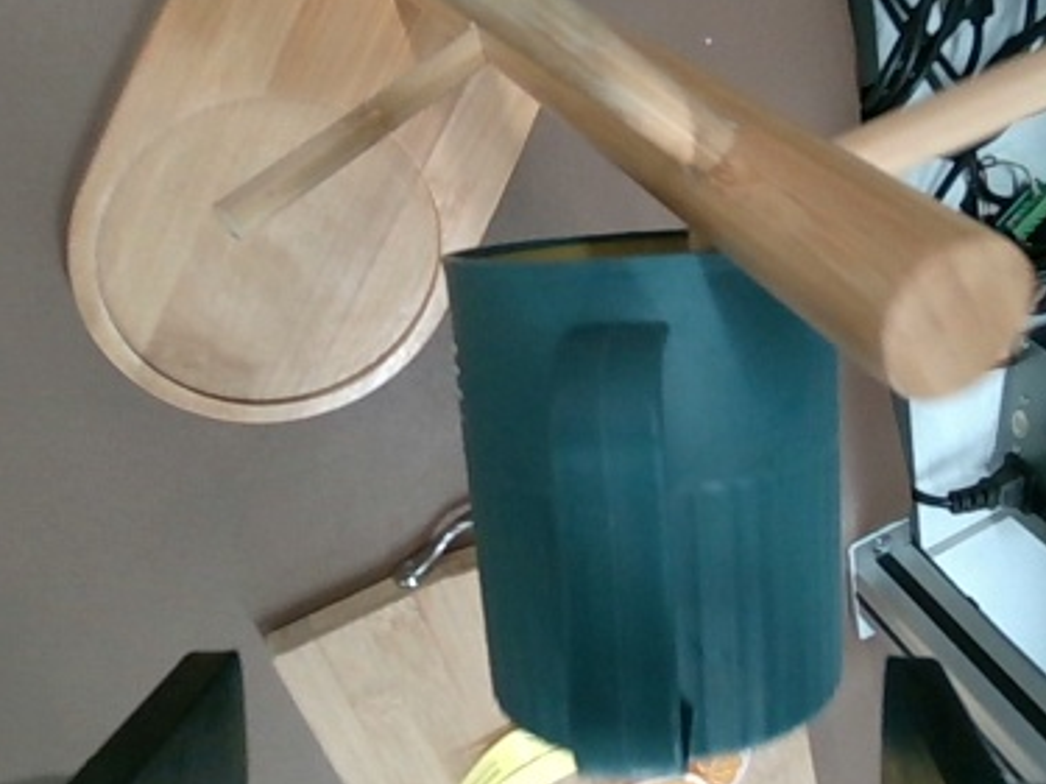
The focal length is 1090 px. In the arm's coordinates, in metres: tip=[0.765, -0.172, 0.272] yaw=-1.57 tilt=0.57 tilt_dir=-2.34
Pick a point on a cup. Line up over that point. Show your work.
Cup: pixel (651, 523)
Spot straight below the gripper: (274, 173)
Error right in the picture ≈ 0.027 m
Error up in the picture ≈ 0.011 m, after correcting for the viewing angle (in raw pixels, the point is below the landing spot)
Picture right, in the arm's axes = (cos(yaw), sin(yaw)) = (cos(-1.57), sin(-1.57)) = (0.001, -1.000)
Picture up, in the arm's axes = (-sin(yaw), cos(yaw)) = (1.000, 0.001)
Move = error right × picture right + error up × picture up = 0.027 × (0.001, -1.000) + 0.011 × (1.000, 0.001) = (0.011, -0.027) m
Target = tip + move = (0.765, -0.172) + (0.011, -0.027) = (0.776, -0.199) m
Distance to move = √(0.011² + (-0.027)²) = 0.029 m
Already lined up (within 0.02 m)? 0.029 ≥ 0.02, so no
